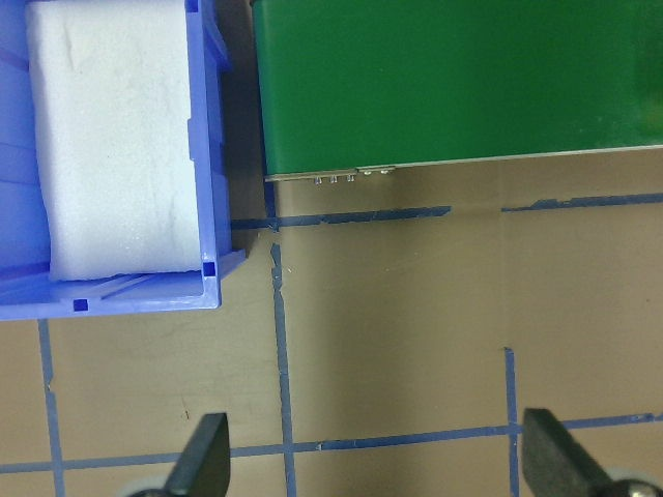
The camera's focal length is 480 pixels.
In your own frame, how far and which ways do you need to move to touch the mildly glossy green belt at x=385, y=83? Answer in a sentence. The fingertips will meet the mildly glossy green belt at x=385, y=83 after a gripper-frame move of 3.2 cm right, 17.5 cm up and 27.5 cm forward.
